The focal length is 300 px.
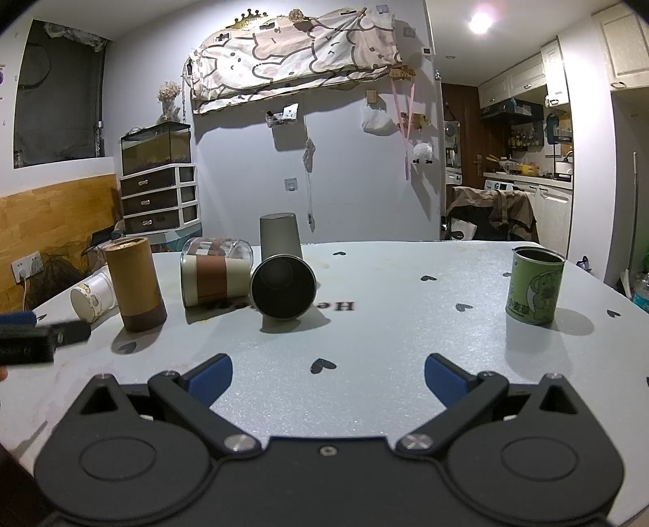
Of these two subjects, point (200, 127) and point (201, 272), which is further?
point (200, 127)

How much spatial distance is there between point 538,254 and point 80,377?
597mm

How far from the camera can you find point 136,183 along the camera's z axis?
110.0 cm

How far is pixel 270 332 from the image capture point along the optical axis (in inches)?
13.95

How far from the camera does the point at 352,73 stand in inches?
41.37

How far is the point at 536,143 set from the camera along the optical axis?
233.5 centimetres

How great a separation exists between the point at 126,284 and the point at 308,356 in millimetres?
265

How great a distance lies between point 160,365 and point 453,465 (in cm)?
32.9

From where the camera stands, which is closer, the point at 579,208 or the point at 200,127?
the point at 200,127

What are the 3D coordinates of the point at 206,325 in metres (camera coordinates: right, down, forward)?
(-0.167, 0.059, 0.376)

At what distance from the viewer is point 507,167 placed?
7.918 ft

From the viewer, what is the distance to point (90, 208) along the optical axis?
3.726ft

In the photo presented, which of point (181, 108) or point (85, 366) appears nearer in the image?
point (85, 366)

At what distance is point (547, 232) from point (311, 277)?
88.40 inches

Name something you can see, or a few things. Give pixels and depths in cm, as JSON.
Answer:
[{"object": "white table", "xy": [406, 324], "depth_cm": 35.2}, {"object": "green tin", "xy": [534, 286], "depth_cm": 30.4}]

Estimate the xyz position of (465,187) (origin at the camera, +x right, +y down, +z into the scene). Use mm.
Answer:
(587, -412, 1186)

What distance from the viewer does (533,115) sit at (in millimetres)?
2117

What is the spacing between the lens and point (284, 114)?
1140 mm
